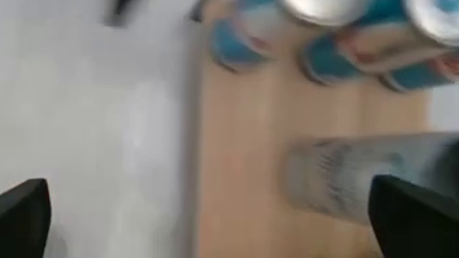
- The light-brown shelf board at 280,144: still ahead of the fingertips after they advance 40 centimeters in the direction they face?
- no
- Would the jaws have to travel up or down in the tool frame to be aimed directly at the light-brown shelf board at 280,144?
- Move down.
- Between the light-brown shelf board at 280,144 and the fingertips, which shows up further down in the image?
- The fingertips are further down in the image.
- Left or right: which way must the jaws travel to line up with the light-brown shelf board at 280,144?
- Should be right.
